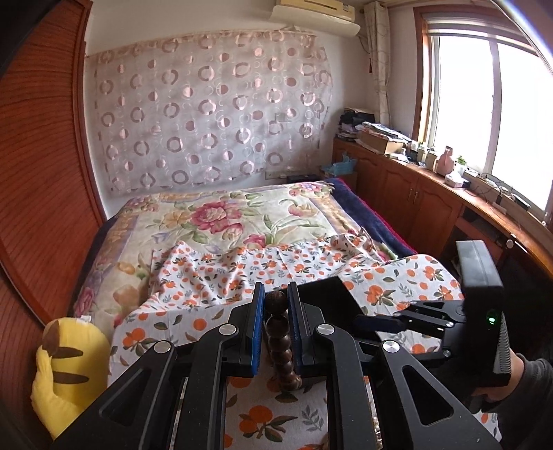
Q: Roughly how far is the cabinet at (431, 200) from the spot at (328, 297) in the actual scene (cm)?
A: About 130.7 centimetres.
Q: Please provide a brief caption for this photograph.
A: Robotic gripper in a bedroom
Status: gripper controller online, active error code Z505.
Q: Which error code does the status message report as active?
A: Z505
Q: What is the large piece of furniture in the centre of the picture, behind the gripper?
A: A bed with floral bedding
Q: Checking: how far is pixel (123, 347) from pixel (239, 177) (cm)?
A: About 193.2 centimetres.
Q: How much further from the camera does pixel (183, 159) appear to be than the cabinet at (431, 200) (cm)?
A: About 59.8 centimetres.
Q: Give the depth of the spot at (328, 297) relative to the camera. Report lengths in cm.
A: About 30.3 centimetres.
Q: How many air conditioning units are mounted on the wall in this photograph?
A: There is one air conditioning unit.
